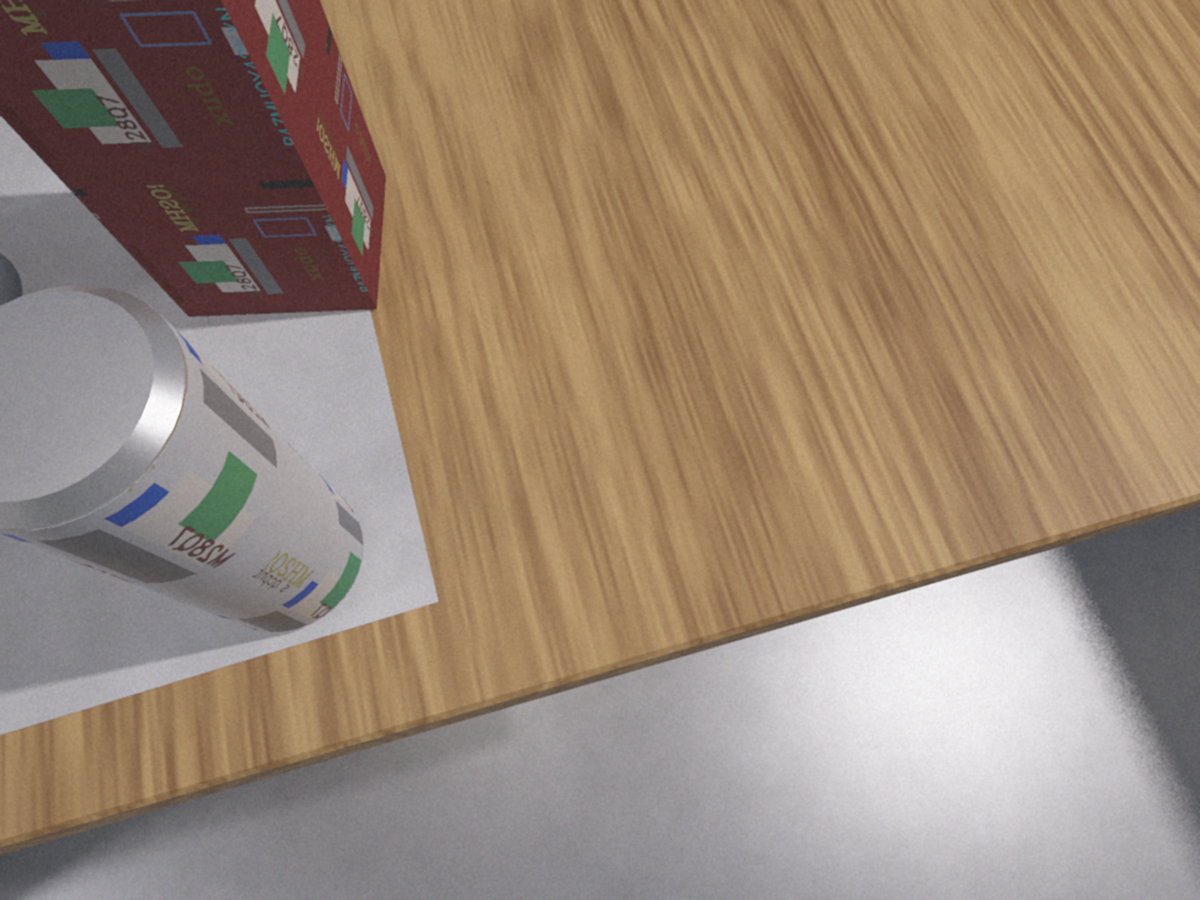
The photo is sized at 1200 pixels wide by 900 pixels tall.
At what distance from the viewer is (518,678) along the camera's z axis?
0.865ft

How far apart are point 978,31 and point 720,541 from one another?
0.903 feet

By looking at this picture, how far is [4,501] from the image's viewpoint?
146mm

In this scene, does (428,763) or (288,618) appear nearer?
(288,618)

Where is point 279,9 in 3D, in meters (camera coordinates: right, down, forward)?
(-0.090, -0.123, 0.223)

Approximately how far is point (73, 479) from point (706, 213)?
0.254 m

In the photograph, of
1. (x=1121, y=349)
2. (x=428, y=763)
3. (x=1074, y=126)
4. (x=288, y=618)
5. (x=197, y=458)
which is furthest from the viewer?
(x=428, y=763)

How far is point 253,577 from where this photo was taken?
0.695 ft

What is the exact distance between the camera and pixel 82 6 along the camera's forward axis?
7.34 inches

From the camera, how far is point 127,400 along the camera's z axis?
0.153 metres

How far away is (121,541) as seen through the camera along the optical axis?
0.538 ft

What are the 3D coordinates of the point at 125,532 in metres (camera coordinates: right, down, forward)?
(-0.096, 0.017, 0.162)

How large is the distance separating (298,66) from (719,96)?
0.190 m

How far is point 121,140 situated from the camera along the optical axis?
22.6 cm

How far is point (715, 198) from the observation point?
33.4 cm

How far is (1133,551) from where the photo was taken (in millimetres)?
1043

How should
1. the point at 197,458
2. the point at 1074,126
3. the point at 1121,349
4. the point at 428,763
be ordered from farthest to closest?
the point at 428,763 → the point at 1074,126 → the point at 1121,349 → the point at 197,458

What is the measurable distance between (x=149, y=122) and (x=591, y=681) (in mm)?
220

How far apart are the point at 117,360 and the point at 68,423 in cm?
1.5

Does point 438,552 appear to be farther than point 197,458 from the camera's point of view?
Yes

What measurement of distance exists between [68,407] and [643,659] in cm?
18.1

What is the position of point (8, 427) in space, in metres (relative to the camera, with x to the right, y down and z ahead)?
(-0.112, -0.004, 0.151)
